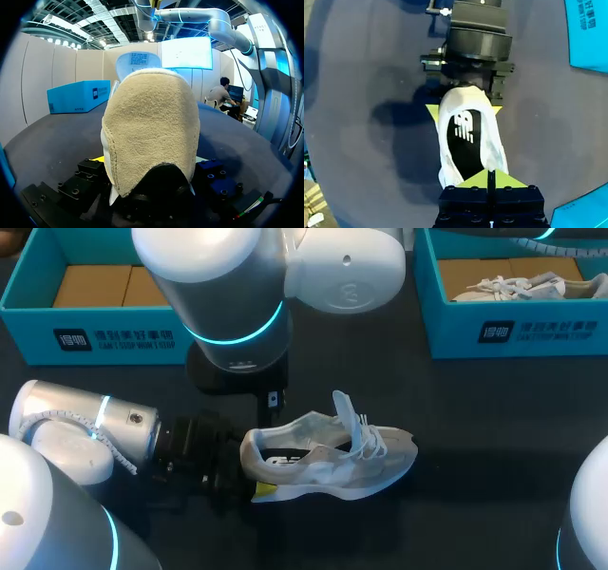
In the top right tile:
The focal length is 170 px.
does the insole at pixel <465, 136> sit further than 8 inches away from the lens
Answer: yep
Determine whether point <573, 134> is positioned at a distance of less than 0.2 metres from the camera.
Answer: nope
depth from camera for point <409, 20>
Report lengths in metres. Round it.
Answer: 0.27 metres
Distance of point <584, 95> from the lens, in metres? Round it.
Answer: 0.33 metres
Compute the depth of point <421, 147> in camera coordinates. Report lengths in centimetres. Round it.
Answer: 31 centimetres
